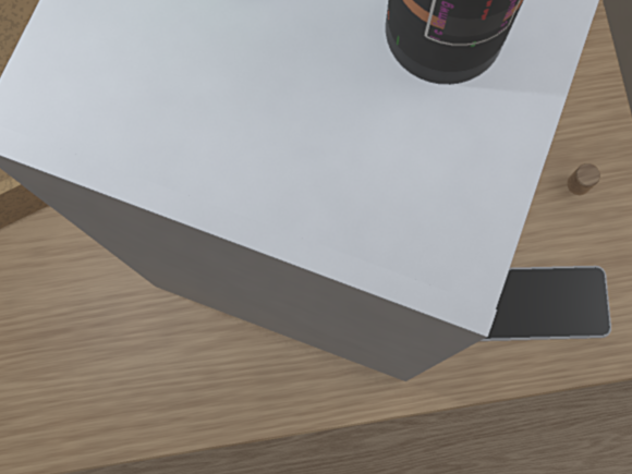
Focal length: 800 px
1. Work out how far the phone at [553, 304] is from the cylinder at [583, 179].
That's roughly 128 millimetres.
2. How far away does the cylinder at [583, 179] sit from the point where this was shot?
The camera is 790 millimetres from the cylinder at [583, 179].
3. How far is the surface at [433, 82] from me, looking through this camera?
That's 396 millimetres.
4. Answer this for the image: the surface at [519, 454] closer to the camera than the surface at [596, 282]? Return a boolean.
False
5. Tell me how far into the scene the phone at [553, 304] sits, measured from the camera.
Close to 788 millimetres.
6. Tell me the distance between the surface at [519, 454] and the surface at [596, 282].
Somewhere around 904 millimetres.
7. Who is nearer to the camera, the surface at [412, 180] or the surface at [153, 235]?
Looks like the surface at [412, 180].
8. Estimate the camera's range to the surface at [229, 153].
About 391 millimetres.
